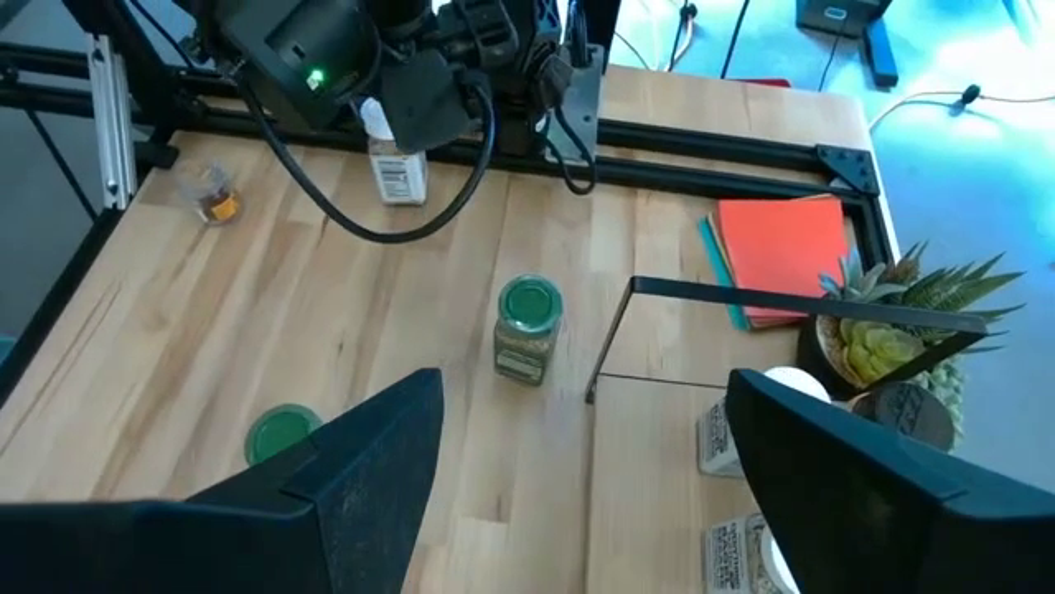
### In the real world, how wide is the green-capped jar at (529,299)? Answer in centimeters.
~4.3 centimeters.

